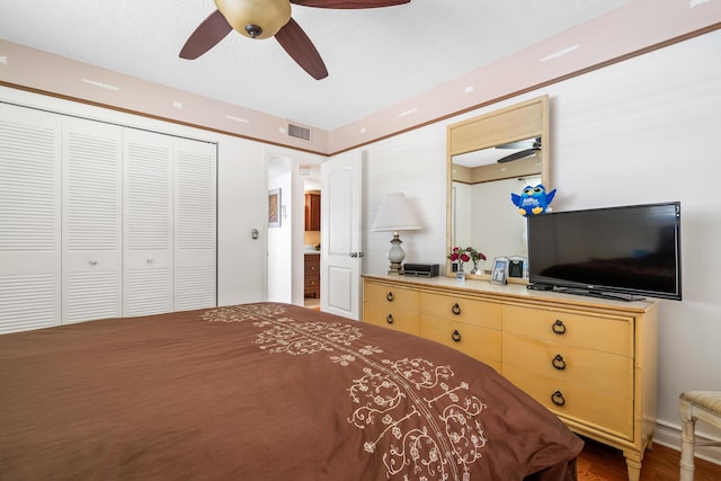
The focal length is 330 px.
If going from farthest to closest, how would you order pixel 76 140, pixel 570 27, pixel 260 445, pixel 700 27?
pixel 76 140 → pixel 570 27 → pixel 700 27 → pixel 260 445

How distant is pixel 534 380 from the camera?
1.89m

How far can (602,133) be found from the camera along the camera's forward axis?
2.08 m

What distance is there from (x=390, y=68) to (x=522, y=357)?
234 cm

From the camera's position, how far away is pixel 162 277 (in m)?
3.04

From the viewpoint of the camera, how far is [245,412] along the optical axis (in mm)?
745

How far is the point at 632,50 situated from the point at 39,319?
14.7 ft

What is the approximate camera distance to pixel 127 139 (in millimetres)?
2889

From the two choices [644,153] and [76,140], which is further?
[76,140]

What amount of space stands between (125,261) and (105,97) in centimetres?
140

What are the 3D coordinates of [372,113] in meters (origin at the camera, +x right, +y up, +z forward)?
(0.13, 1.41, 3.64)

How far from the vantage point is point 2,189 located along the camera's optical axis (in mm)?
2396

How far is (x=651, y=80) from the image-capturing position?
1909mm

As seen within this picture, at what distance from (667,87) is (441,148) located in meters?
1.53

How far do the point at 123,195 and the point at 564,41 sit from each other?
3640mm

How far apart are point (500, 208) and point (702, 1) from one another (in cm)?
149

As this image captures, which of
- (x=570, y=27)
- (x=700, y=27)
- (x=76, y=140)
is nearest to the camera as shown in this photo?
(x=700, y=27)

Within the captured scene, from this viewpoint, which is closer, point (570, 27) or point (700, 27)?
point (700, 27)

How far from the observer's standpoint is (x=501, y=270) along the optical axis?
7.98 ft

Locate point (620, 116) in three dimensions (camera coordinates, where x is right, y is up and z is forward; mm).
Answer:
(1588, 758, 2012)

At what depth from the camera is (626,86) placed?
78.5 inches

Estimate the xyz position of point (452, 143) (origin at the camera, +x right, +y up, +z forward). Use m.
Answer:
(0.79, 0.84, 2.85)

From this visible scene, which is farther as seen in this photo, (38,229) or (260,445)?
(38,229)
